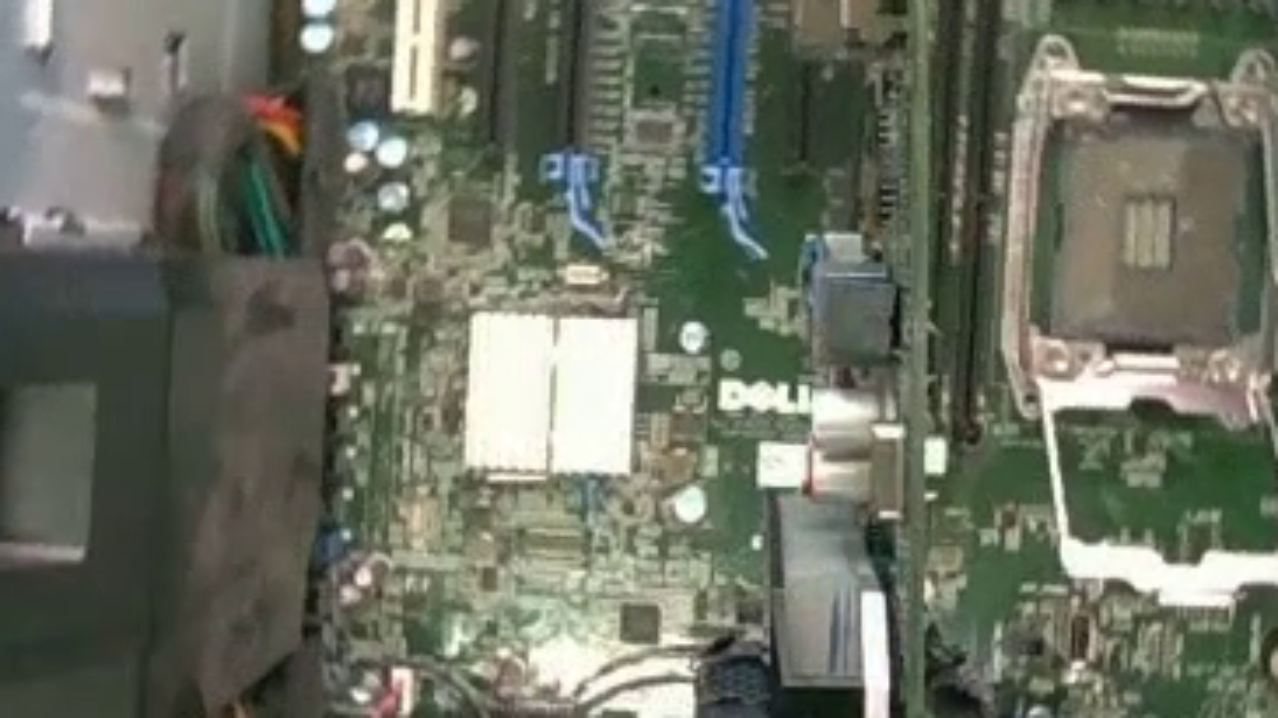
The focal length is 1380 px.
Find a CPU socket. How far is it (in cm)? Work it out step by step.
Location: (1146, 218)
Edges: (1139, 74), (1164, 595)
Apparent size = sqrt((1164 - 1139)**2 + (595 - 74)**2) = 522 px
True size ~ 13.7 cm
Distance from the camera = focal length * true size / apparent size = 1380 * 13.7 / 522 = 36.2 cm
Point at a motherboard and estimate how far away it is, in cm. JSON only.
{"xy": [1171, 54], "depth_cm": 37.3}
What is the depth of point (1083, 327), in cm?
37.1
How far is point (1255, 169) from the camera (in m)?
0.374
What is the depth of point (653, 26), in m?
0.370
